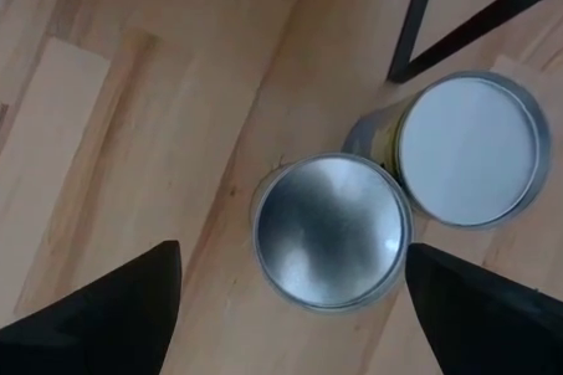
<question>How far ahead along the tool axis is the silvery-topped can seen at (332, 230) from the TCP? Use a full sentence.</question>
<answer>For the fingertips to be even with the silvery-topped can seen at (332, 230), the arm must advance 6.0 centimeters.</answer>
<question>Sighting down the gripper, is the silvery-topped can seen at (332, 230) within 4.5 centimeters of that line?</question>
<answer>Yep.</answer>
